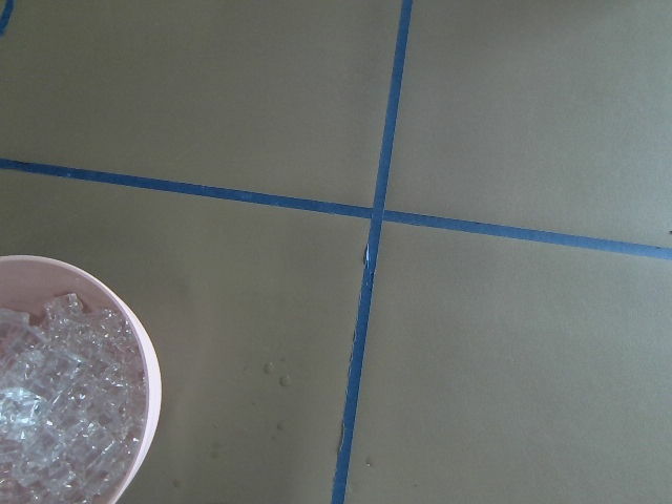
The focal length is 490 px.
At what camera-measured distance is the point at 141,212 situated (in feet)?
1.46

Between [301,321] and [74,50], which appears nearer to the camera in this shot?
[301,321]

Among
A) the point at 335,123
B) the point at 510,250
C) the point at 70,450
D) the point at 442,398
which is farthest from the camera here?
the point at 335,123

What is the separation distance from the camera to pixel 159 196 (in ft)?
1.47

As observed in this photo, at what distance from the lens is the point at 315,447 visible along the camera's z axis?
39.8 centimetres

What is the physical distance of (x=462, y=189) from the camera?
0.44m

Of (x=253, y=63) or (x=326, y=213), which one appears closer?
(x=326, y=213)

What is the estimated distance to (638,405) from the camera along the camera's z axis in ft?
1.32

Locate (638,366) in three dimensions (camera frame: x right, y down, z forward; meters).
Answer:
(0.254, 0.098, 0.408)

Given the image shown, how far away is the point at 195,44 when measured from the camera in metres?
0.48

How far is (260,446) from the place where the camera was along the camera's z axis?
1.307ft

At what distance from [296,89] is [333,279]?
18.9cm

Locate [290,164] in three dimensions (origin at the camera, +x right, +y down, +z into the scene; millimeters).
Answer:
(-44, -80, 452)

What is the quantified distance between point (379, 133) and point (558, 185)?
0.558 feet

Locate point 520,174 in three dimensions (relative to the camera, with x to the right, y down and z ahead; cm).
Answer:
(16.8, -7.0, 44.7)

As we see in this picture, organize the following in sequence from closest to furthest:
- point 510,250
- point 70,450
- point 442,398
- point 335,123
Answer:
point 70,450, point 442,398, point 510,250, point 335,123

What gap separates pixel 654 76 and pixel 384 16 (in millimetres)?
268

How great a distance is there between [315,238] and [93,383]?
0.21 meters

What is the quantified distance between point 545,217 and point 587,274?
0.200 feet

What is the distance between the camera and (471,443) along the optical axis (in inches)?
15.61

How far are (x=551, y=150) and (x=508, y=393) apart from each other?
224 mm

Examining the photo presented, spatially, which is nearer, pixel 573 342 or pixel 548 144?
pixel 573 342

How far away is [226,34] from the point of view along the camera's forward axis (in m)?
0.48
